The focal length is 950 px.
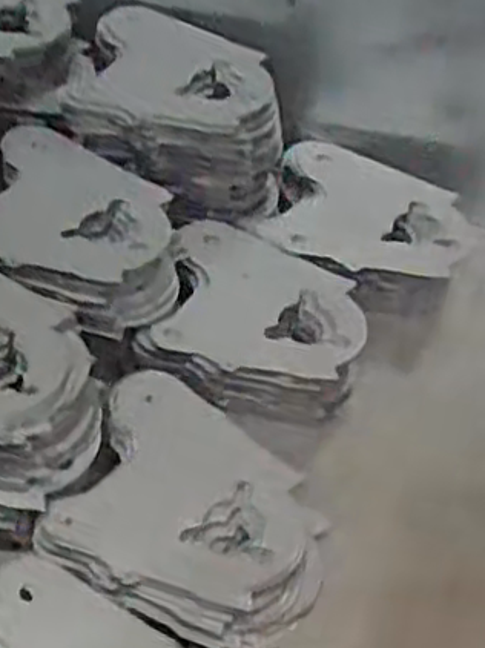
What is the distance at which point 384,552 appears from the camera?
578 millimetres

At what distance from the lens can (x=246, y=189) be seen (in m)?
0.727

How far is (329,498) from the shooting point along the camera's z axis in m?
0.592

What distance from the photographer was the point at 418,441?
636 mm

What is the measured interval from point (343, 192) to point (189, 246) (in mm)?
142

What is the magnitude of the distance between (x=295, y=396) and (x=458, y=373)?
124mm

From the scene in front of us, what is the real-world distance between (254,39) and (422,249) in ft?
0.736

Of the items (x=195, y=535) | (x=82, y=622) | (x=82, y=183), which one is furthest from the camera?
(x=82, y=183)

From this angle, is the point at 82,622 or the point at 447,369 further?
the point at 447,369

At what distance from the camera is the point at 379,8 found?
28.43 inches

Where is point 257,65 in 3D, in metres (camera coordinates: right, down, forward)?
(0.010, -0.195, 0.737)

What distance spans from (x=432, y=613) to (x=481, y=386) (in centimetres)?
17.5

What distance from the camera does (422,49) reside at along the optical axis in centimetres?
73.5

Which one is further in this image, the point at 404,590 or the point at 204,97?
the point at 204,97

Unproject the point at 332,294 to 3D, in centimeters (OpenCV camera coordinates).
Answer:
(6.3, -2.0, 67.3)

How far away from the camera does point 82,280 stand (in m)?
0.602

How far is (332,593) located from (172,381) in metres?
0.166

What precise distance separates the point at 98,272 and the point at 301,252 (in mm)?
163

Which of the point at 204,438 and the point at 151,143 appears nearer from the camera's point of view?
the point at 204,438

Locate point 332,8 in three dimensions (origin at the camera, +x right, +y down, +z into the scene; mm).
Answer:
(67, -236, 739)

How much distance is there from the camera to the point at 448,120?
31.48 inches

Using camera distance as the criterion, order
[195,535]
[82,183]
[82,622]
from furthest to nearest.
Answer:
1. [82,183]
2. [195,535]
3. [82,622]

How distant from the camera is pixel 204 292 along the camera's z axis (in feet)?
2.147
